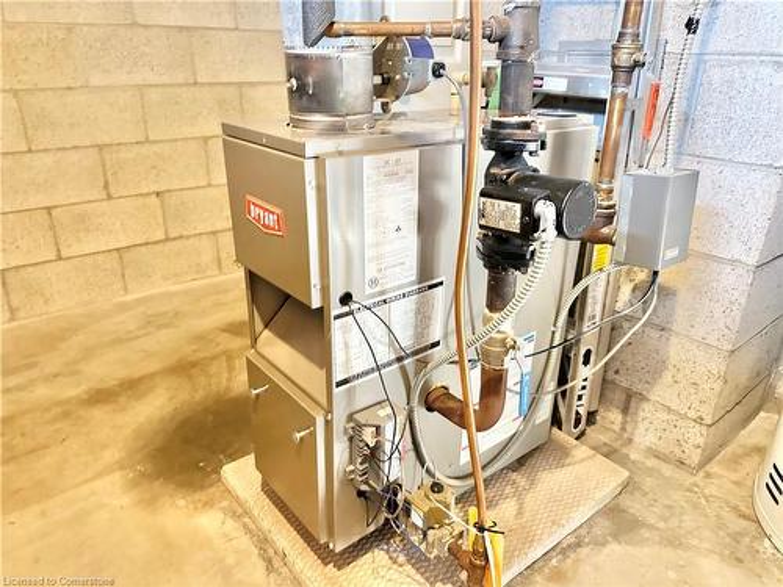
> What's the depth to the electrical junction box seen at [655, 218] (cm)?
145.3
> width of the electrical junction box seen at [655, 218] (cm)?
13.5
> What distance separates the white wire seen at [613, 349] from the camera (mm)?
1621
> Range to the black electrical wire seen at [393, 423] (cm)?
135.6
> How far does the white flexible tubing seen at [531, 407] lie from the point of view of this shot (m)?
1.653
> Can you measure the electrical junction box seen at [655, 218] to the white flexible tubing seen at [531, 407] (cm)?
46.1
